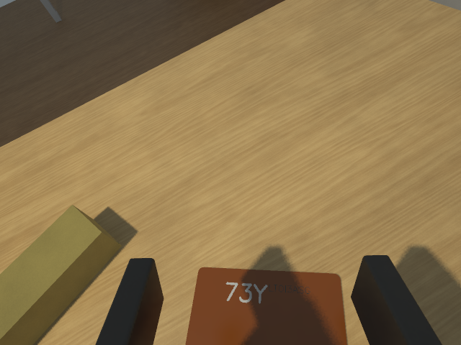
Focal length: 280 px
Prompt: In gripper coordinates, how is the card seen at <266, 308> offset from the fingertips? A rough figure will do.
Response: Right by 1 centimetre, then down by 5 centimetres, then forward by 2 centimetres

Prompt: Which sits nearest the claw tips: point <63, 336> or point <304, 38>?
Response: Point <63, 336>

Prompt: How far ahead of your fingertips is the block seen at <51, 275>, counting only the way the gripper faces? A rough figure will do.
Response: 4 centimetres

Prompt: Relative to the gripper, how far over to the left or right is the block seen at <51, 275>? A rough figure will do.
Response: Left by 12 centimetres

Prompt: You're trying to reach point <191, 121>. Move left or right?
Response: Left

